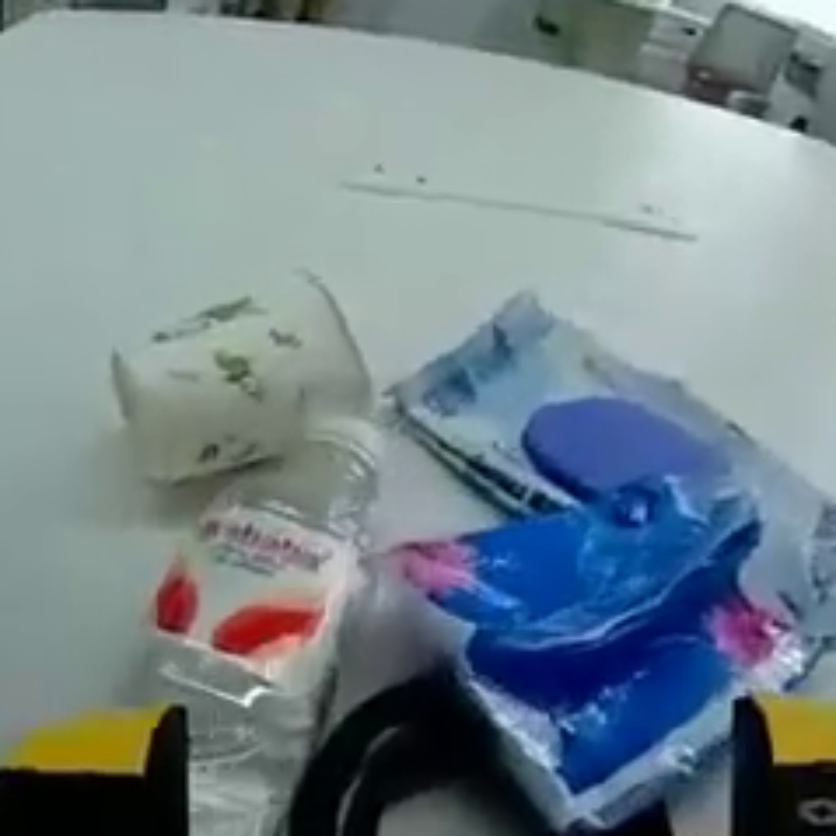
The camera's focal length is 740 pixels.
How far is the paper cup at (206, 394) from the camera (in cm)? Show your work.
True size: about 8.6 cm
Endpoints: (127, 425), (353, 338)
Apparent size = sqrt((353 - 127)^2 + (425 - 338)^2) = 242 px
Depth = focal length * true size / apparent size = 740 * 8.6 / 242 = 26.3 cm
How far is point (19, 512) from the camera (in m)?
0.23
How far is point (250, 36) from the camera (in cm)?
85.8
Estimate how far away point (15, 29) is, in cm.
76.2
